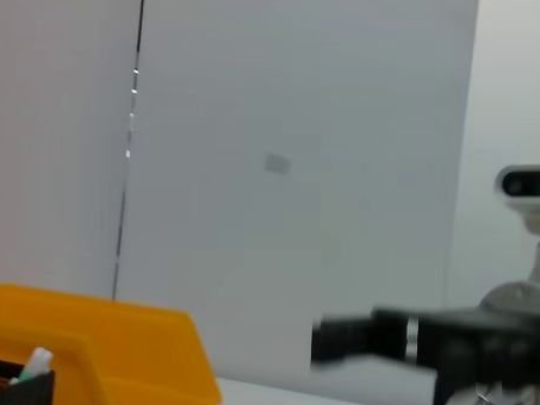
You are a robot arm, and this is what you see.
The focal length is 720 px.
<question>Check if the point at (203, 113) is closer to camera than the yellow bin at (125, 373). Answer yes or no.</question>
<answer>No</answer>
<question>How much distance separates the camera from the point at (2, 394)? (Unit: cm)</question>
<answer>33.6 cm</answer>
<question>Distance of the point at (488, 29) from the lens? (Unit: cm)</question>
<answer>234.8 cm</answer>
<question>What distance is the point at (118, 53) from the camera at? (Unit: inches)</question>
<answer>34.4 in</answer>
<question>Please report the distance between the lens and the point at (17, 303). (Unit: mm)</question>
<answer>587 mm</answer>
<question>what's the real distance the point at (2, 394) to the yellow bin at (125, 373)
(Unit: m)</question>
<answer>0.222 m</answer>
